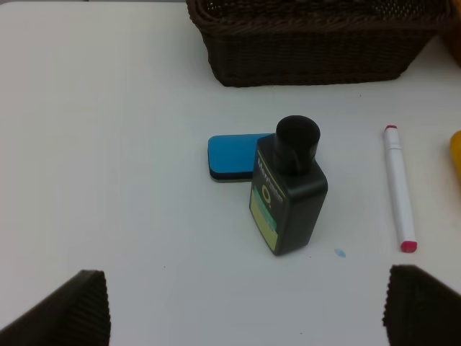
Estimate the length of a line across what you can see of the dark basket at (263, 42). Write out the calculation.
Actual size ≈ 24.6 cm
Edges: (205, 43), (426, 43)
Size in the image = 426 − 205 = 221 px
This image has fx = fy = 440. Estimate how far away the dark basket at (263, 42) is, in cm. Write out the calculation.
Depth = focal length × actual size / size in the image = 440 × 24.6 / 221 = 49.0 cm
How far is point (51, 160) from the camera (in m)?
0.448
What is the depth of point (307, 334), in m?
0.363
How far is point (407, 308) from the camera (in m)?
0.109
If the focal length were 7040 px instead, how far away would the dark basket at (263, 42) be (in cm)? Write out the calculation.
Depth = focal length × actual size / size in the image = 7040 × 24.6 / 221 = 783.6 cm
